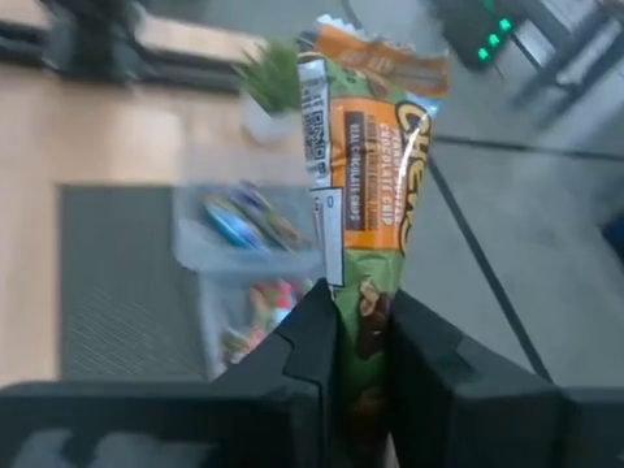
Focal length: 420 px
Input: what is the distance from camera to the spot at pixel (577, 108) minus the distance to the green-and-orange granola bar at (360, 182)
Measure in cm.
Output: My estimate is 343.7 centimeters.
Input: What distance separates the spot at pixel (427, 333) from the green-and-orange granola bar at (360, 182) (cm)?
Output: Best guess: 3.3 centimeters.
Input: Find the depth of the spot at pixel (447, 386). Measure in cm.
Output: The camera is 6.0 centimeters from the spot at pixel (447, 386).
Input: Give an estimate of the distance between the spot at pixel (612, 274) and the spot at pixel (371, 398). Measure in cm.
Output: They're about 287.8 centimeters apart.
Input: Is the distance from the camera to the spot at pixel (612, 274) smaller than the distance from the camera to the spot at pixel (534, 337)? True or false?
Output: False
Input: How much deeper does the spot at pixel (428, 277) sit in the image than the spot at pixel (371, 398) (cm)?
Output: About 175.2 centimeters.
Input: Where along the depth axis is the spot at pixel (427, 333), counting from the camera (cm)?
Output: Roughly 7.6 centimeters from the viewpoint.
